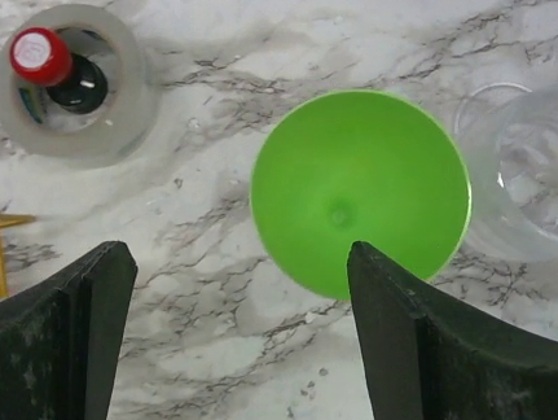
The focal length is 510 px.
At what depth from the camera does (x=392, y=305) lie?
9.9 centimetres

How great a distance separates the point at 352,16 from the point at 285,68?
0.063m

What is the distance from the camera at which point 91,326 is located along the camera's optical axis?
0.112 m

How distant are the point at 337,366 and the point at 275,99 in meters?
0.192

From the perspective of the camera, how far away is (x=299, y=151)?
0.224 m

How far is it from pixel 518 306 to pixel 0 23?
1.444ft

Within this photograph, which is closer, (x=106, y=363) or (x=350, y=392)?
(x=106, y=363)

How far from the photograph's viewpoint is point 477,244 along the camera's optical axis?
351mm

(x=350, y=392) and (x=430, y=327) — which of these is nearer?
(x=430, y=327)

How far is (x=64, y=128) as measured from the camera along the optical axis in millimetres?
374

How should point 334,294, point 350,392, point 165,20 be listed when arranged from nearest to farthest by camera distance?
1. point 334,294
2. point 350,392
3. point 165,20

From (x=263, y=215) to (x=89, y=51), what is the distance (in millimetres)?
234

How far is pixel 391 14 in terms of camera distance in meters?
0.370

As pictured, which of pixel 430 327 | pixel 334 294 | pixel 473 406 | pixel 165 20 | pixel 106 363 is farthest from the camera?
pixel 165 20

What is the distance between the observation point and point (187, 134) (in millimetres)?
371

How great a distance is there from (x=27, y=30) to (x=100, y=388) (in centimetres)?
26.8

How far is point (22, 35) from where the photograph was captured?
0.305 metres

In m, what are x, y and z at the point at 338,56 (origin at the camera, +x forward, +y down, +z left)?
(0.369, -0.112, -0.043)

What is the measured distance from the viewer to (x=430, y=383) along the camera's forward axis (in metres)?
0.079

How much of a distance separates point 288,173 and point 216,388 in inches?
7.61

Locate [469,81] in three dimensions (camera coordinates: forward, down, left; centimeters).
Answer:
(36.2, -9.2, -13.5)

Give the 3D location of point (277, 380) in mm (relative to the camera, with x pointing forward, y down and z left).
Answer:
(351, 116, 1)

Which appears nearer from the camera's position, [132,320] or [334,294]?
[334,294]
